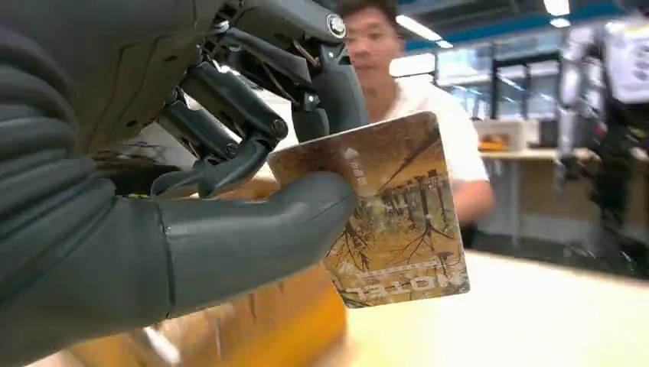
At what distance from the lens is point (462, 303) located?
355 millimetres

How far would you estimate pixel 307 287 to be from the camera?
271 mm

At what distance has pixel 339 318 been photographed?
12.12 inches

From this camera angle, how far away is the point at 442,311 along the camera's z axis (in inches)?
13.35
